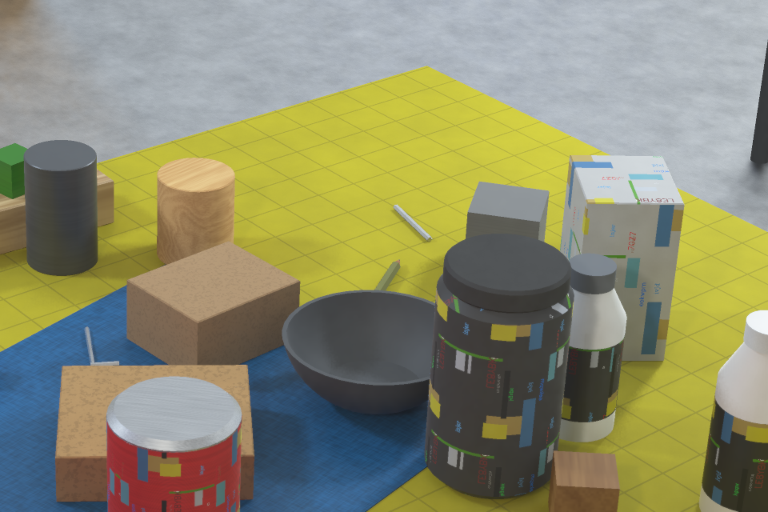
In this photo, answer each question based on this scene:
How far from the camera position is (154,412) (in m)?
1.15

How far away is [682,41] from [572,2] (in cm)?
23.8

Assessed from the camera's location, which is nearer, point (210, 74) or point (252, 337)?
point (252, 337)

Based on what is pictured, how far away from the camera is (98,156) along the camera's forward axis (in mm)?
3079

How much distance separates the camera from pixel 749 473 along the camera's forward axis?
4.096 feet

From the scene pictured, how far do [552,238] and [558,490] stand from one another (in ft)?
1.28

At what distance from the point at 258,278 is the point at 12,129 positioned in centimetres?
180.1

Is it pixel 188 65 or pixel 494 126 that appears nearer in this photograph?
pixel 494 126

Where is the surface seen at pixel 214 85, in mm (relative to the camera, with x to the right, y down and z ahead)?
(-268, -271, 3331)

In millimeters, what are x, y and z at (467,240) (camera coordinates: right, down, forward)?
(50, -9, 1269)

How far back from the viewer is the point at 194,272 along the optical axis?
1.42 metres

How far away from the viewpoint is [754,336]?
1.22 metres

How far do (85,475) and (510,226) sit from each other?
40.4cm

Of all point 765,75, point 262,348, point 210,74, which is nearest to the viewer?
point 262,348

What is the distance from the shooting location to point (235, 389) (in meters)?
1.32

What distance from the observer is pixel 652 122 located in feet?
10.80

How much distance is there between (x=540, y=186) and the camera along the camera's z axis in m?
1.68
